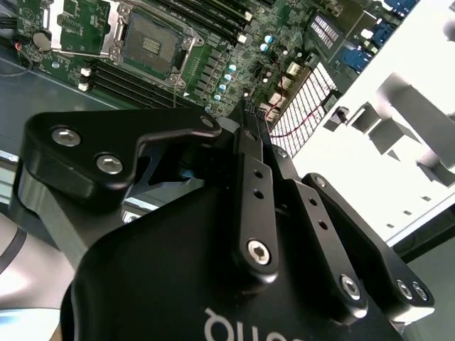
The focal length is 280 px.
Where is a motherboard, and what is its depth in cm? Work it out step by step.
Location: (141, 53)
Endpoints: (30, 58), (301, 58)
Apparent size = 301 − 30 = 271 px
Actual size ≈ 31.8 cm
Distance from the camera = focal length × actual size / apparent size = 280 × 31.8 / 271 = 32.9 cm
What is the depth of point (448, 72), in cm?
33.1
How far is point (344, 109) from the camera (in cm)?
19.2
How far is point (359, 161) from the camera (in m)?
0.42
